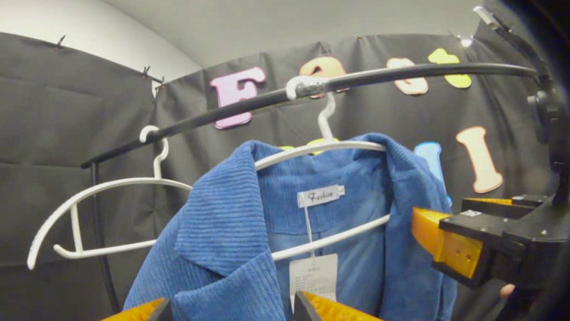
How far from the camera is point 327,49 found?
1.069 m

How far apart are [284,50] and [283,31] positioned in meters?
1.549

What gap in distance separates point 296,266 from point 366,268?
85mm

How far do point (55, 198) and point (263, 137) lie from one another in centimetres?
92.6

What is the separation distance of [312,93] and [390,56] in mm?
929

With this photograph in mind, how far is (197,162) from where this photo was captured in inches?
40.76

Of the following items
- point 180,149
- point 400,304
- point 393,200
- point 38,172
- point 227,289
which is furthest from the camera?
point 180,149

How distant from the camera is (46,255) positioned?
420 mm

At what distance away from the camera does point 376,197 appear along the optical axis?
26.6 cm

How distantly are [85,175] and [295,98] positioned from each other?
0.934m

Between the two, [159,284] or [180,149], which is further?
[180,149]

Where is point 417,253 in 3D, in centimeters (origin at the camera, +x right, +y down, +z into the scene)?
(15.4, 10.7, 21.0)

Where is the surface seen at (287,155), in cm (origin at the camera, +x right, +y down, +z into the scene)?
(0.3, -0.6, 22.9)

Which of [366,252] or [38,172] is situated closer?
[366,252]

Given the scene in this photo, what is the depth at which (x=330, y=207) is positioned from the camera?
24.7cm

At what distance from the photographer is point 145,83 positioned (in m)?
1.237

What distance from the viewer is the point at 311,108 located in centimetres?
102.5

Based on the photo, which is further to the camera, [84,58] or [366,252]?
[84,58]

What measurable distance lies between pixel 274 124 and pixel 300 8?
76.23 inches

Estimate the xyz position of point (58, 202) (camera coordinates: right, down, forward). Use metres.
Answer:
(-0.820, 0.163, 0.546)

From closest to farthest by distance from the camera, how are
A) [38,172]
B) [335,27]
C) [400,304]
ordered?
[400,304] → [38,172] → [335,27]

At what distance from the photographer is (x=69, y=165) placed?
636mm

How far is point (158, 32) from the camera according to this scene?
2055mm
